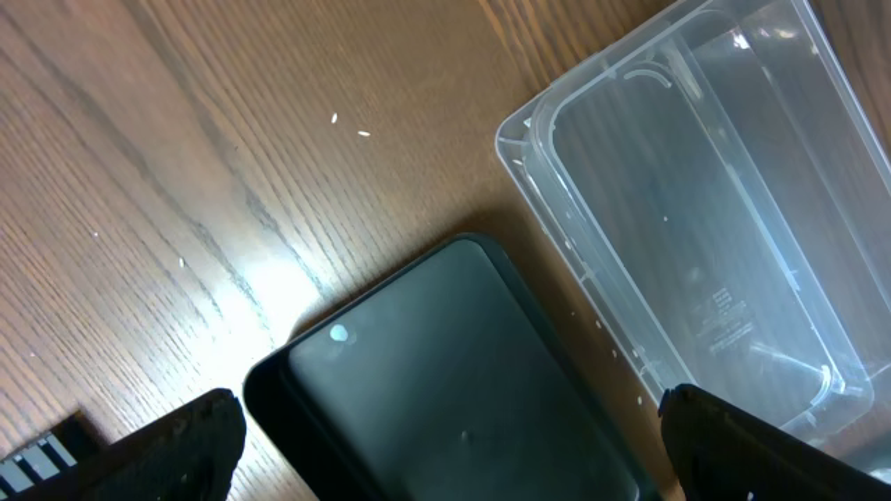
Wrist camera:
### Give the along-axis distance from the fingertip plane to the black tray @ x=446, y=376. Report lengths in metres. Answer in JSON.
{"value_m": 0.183}

